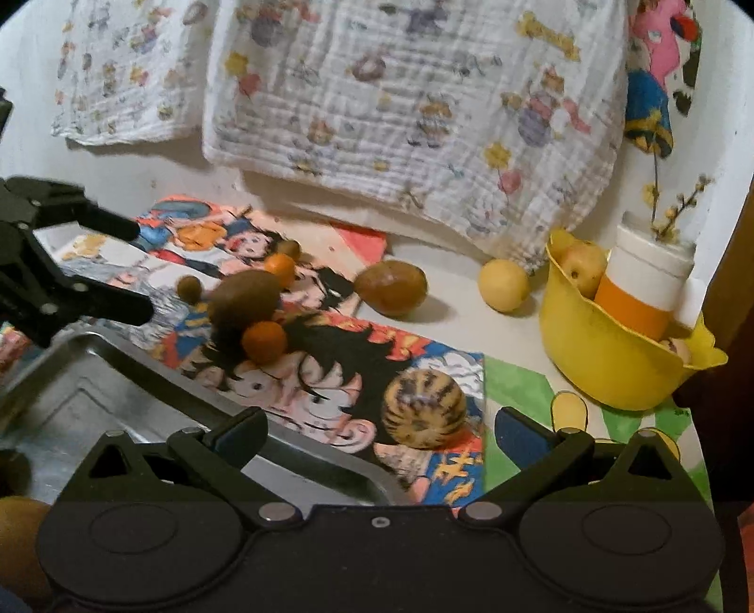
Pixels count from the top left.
Depth to the yellow round fruit at <504, 282>, please. Roughly is fine. Don't use digits.
thirty-six centimetres
is the yellow round fruit at <504, 282> over 11 centimetres wide
no
Estimate the distance that separates the apple at <585, 260> and the yellow bowl at <618, 367>. Roughly is fine. Don't use digits.
eleven centimetres
Could you estimate how far the orange-banded white cup is from the camera? Roughly is fine. Don't use digits.
twenty-three centimetres
